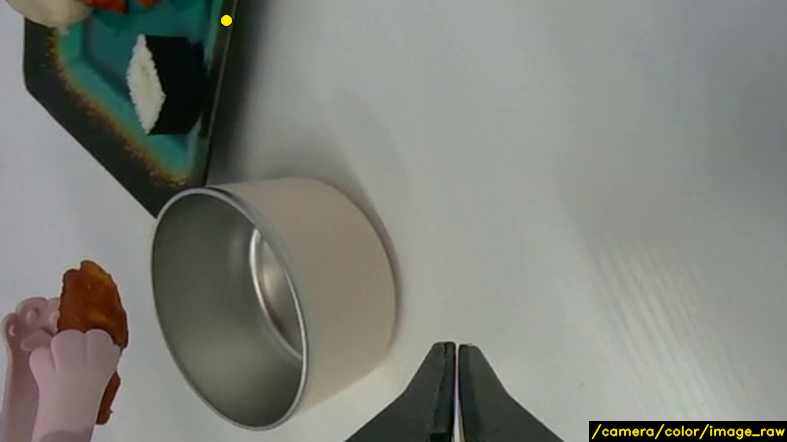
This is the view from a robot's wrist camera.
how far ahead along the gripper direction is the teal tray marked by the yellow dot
20.0 cm.

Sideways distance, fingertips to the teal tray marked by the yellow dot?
Left by 11.0 cm.

